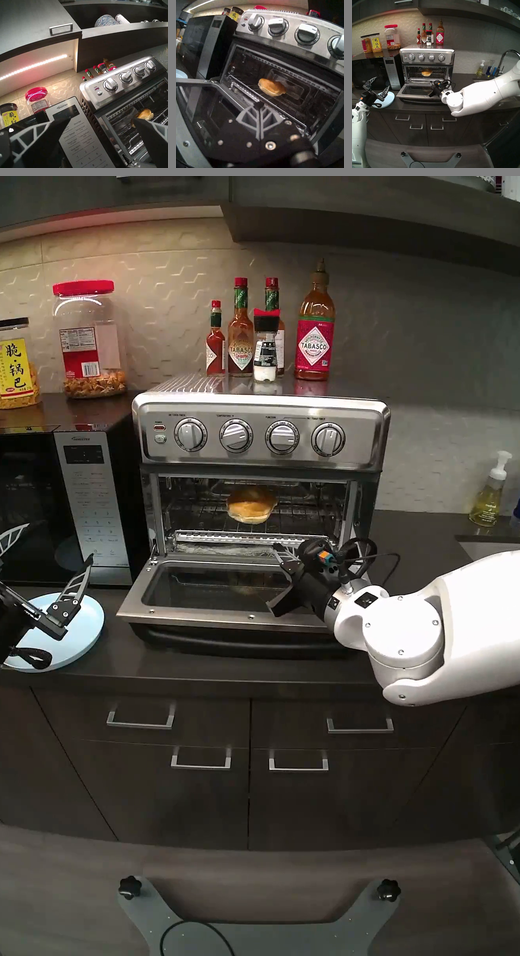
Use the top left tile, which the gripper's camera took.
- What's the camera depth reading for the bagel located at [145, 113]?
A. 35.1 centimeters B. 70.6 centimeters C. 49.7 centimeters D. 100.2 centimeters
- A. 35.1 centimeters
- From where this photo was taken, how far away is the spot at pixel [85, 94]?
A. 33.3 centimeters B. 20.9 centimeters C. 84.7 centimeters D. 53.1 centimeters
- A. 33.3 centimeters
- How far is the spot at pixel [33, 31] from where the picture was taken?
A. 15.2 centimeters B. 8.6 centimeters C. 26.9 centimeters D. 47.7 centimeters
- D. 47.7 centimeters
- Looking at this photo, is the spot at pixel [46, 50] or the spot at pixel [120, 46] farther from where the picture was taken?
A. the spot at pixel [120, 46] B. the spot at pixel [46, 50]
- A. the spot at pixel [120, 46]
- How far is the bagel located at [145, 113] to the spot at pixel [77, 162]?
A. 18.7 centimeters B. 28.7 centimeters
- B. 28.7 centimeters
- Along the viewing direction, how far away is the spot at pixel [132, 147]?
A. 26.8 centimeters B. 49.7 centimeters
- A. 26.8 centimeters
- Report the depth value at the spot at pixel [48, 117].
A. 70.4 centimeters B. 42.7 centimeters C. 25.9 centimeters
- C. 25.9 centimeters
